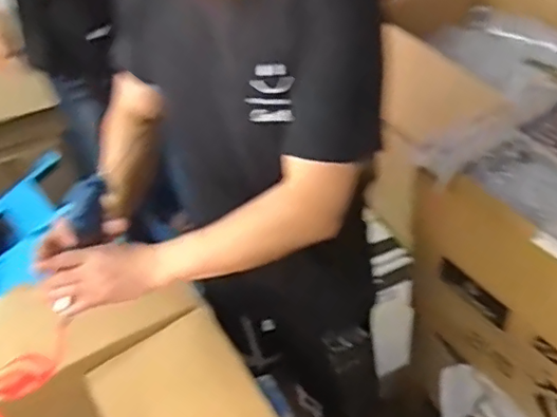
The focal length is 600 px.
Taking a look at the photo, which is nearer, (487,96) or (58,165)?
(487,96)

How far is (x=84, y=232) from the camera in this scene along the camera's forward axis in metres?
0.79

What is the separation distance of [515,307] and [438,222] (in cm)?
18.6

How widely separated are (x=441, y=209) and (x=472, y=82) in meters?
0.22

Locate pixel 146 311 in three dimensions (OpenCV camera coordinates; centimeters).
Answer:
(-20.5, 16.4, 95.5)

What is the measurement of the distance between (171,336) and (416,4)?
3.689ft

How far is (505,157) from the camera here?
0.93 metres

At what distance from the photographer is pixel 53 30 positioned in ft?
5.56

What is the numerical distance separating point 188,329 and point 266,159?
12.27 inches

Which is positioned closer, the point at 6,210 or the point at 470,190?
the point at 470,190

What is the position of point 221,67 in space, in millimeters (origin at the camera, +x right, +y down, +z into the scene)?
(-74, -189, 830)

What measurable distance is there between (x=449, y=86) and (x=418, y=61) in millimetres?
68

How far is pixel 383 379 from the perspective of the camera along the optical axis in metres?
1.56

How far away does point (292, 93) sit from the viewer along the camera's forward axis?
737mm

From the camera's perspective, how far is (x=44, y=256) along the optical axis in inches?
30.71

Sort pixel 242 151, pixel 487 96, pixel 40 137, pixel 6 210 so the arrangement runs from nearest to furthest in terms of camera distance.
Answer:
pixel 242 151
pixel 487 96
pixel 6 210
pixel 40 137

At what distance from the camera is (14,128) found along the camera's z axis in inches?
90.27

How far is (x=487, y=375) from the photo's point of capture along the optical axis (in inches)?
41.05

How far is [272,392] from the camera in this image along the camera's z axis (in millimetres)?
1732

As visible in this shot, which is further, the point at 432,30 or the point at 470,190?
the point at 432,30

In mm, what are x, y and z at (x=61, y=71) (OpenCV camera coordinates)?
(-620, -394, 1830)

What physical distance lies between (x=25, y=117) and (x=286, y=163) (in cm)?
178.1

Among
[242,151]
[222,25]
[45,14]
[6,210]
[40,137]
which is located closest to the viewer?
[222,25]
